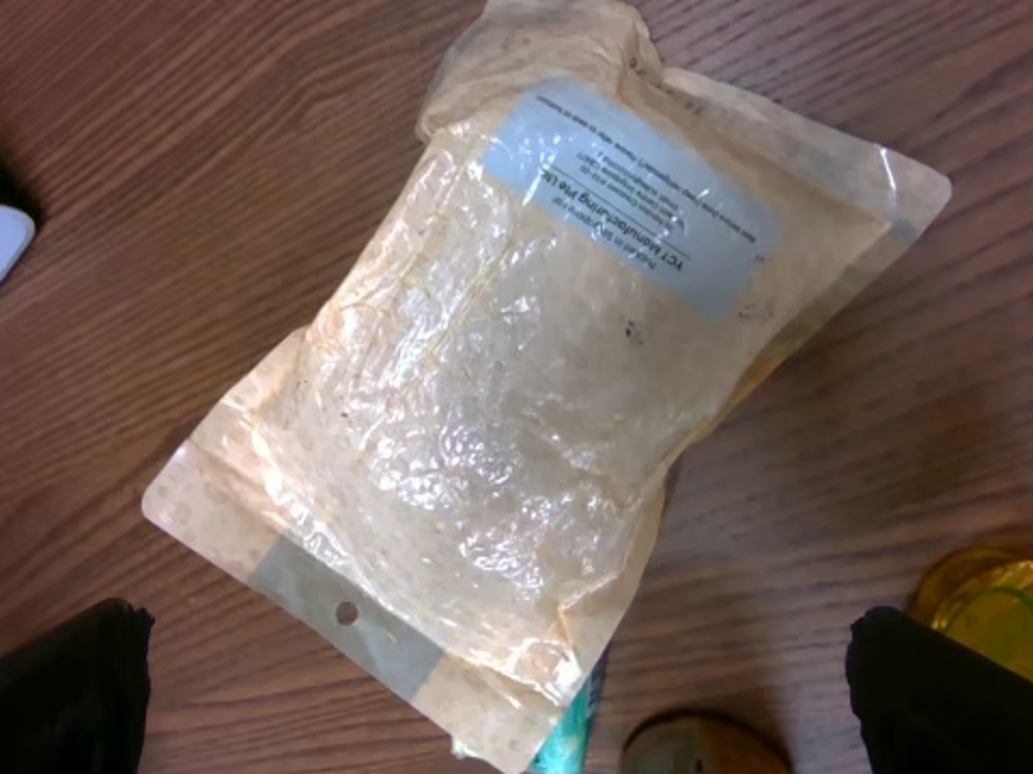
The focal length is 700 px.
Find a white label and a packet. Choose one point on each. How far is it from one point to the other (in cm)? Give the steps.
White label: pixel (592, 164), depth: about 18.3 cm
Packet: pixel (640, 224), depth: about 18.7 cm
Offset across the image: about 2.0 cm
Depth offset = 18.7 - 18.3 = 0.4 cm
Distance = sqrt(offset across the image^2 + depth offset^2) = sqrt(2.0^2 + 0.4^2) = 2.0 cm
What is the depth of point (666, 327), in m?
0.194
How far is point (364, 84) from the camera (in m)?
0.235
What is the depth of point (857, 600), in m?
0.232
